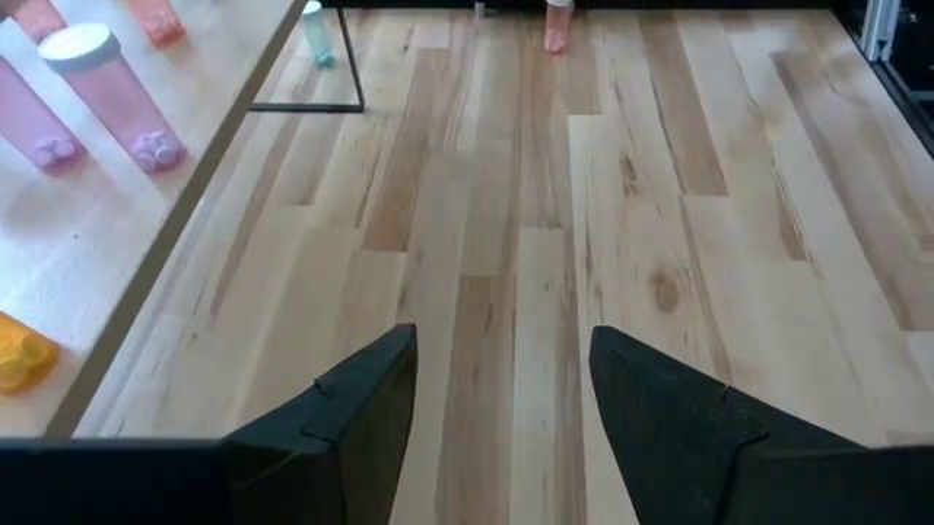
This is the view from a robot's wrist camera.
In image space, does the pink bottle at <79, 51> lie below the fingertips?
no
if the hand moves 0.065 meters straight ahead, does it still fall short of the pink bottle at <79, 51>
yes
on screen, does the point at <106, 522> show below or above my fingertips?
below
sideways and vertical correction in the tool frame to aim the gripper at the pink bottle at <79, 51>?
left: 16.3 centimeters / up: 7.2 centimeters
